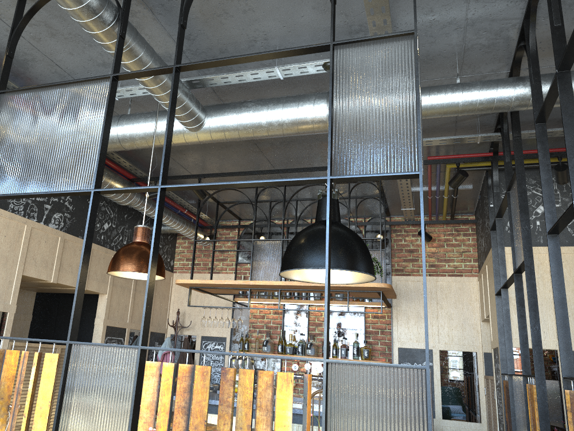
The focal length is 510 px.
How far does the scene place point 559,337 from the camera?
8.07 ft

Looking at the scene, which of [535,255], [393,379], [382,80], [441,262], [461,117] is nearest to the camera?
[393,379]

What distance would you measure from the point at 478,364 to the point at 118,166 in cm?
466

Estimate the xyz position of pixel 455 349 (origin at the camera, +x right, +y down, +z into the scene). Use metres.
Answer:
(1.98, 1.58, 6.24)

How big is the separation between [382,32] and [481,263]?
387 centimetres

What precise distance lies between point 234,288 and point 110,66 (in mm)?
2917

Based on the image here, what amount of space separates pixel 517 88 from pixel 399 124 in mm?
1505

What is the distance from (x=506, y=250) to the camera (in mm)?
4790

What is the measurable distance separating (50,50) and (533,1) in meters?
2.96

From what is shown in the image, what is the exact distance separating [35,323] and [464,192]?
226 inches

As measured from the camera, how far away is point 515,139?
3434mm

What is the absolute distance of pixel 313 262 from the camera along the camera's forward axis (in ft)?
8.54

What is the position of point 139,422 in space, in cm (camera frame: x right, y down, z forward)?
(-55, 78, 187)

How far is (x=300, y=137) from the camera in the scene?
4.55 meters

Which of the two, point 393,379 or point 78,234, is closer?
point 393,379

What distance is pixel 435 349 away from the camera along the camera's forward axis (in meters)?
6.29

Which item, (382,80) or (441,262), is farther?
(441,262)

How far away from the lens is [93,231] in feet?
7.23

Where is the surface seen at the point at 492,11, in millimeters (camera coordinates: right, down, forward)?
(1123, -1126, 2870)

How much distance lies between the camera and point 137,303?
6.49 metres

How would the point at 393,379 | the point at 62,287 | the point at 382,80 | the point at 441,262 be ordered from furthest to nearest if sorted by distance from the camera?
the point at 441,262, the point at 62,287, the point at 382,80, the point at 393,379

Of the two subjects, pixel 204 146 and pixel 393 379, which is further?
pixel 204 146

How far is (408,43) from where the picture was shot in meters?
2.02
